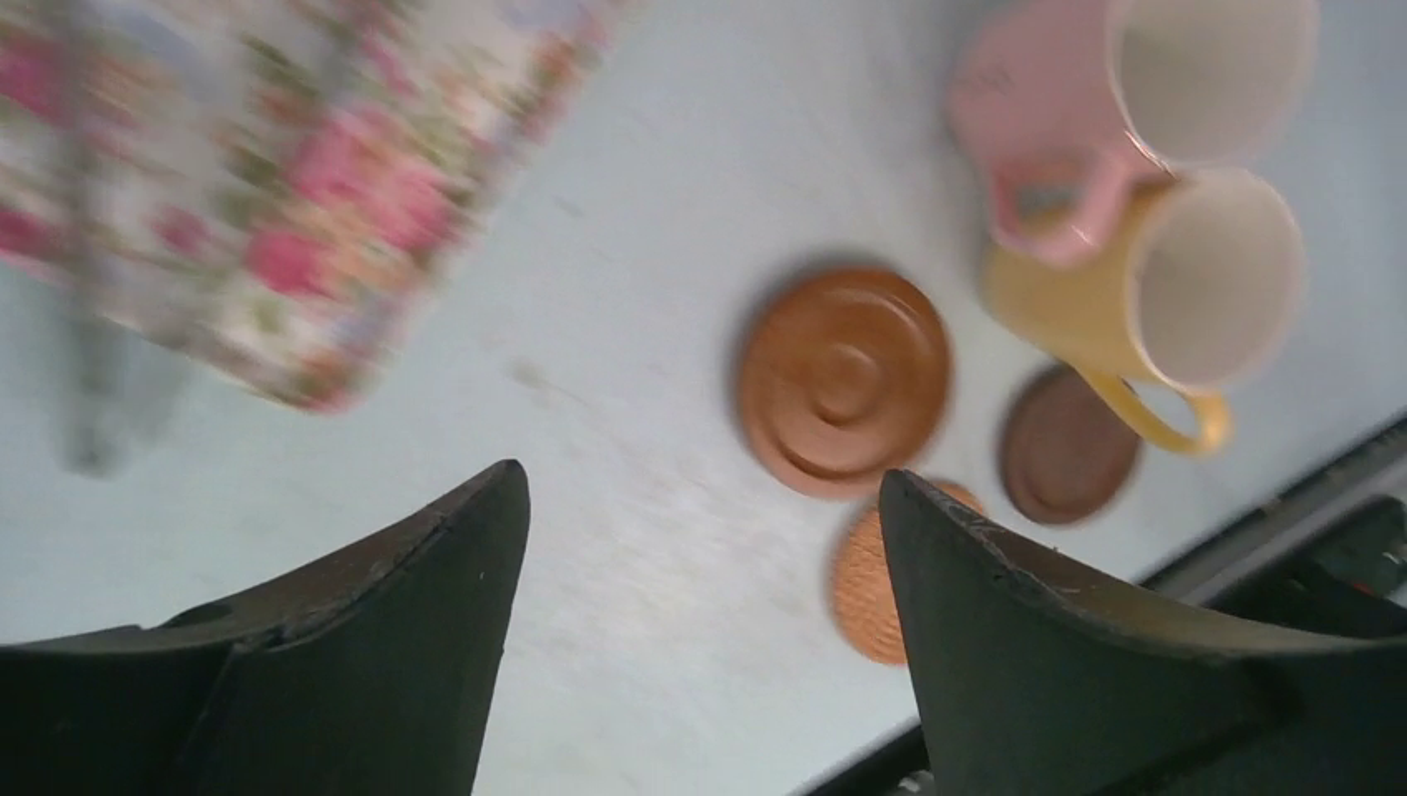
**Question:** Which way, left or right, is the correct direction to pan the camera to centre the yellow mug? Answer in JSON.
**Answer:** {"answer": "right"}

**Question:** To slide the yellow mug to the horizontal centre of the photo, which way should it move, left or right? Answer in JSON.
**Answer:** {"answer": "left"}

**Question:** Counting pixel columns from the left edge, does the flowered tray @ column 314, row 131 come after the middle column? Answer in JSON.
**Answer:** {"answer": "no"}

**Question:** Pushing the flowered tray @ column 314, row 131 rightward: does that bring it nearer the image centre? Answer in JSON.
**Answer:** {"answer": "yes"}

